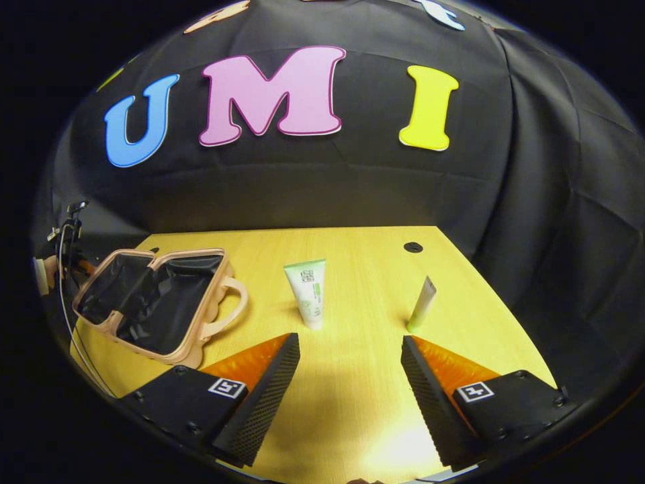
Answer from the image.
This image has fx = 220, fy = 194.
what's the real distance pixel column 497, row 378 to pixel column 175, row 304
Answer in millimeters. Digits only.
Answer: 527
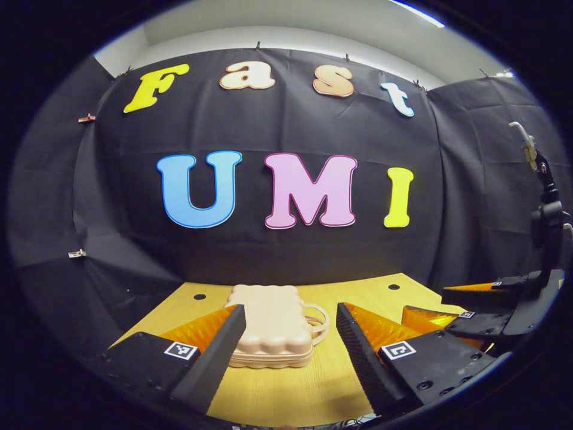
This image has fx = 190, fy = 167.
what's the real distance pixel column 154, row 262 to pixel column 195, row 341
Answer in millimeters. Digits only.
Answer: 854
